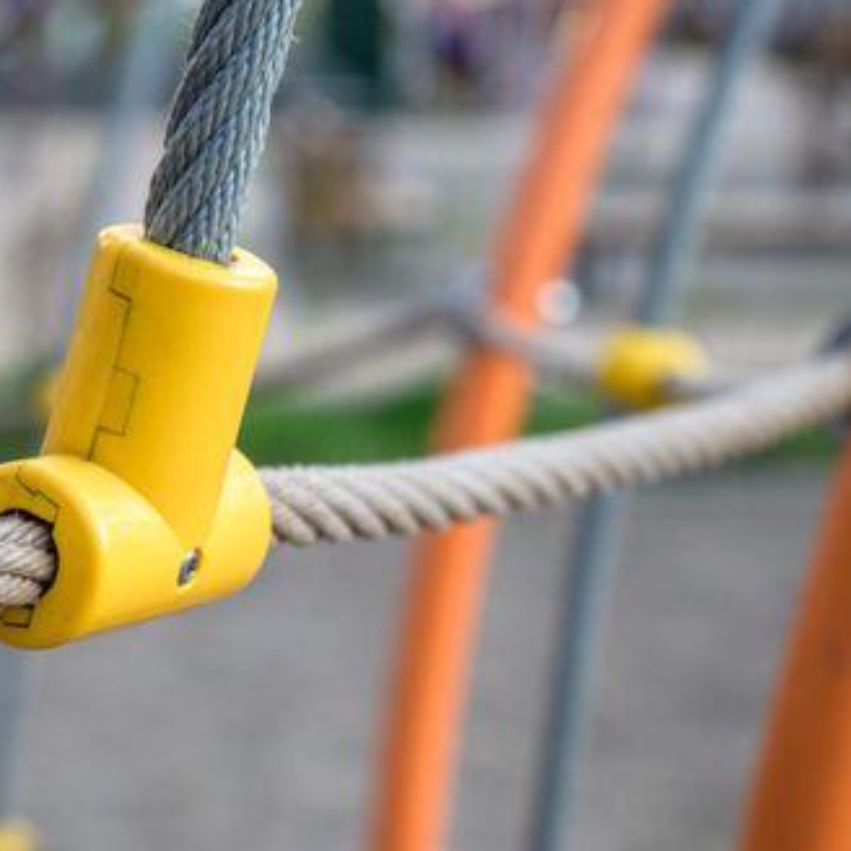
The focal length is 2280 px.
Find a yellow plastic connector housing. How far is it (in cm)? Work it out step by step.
Location: (143, 444)
Edges: (81, 636), (195, 263)
Size in the image = sqrt((195 - 81)^2 + (636 - 263)^2) = 390 px
Physical size ≈ 7.0 cm
Depth = focal length * physical size / size in the image = 2280 * 7.0 / 390 = 40.9 cm
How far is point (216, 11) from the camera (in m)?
0.403
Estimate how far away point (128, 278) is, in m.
0.405
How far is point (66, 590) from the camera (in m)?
0.409
